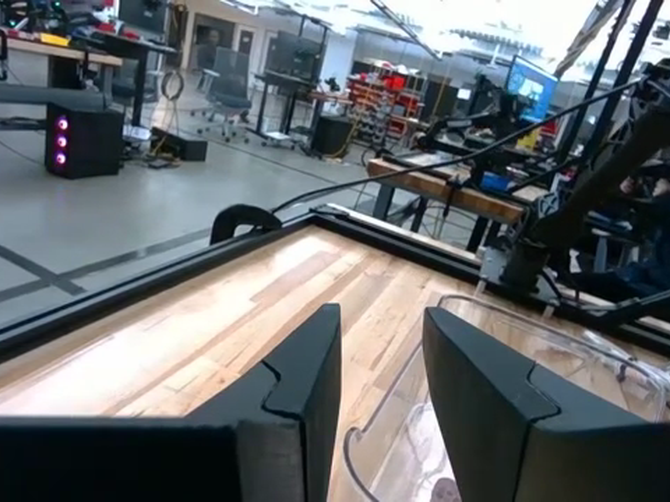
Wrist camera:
I'm wondering how far point column 105, row 229 is from point column 182, row 218. Report lengths in meters. 0.61 m
Under 5.7 m from the camera, point column 486, row 59? (Y/N) Y
In three-dimensional space, how far apart are point column 236, row 393 and point column 571, row 320 (meters)? 0.80 m
How long would a straight line from point column 115, row 211 to point column 331, row 119 be (meters)? 2.53 m
Less than 1 m between the lens and point column 115, row 211? (Y/N) N
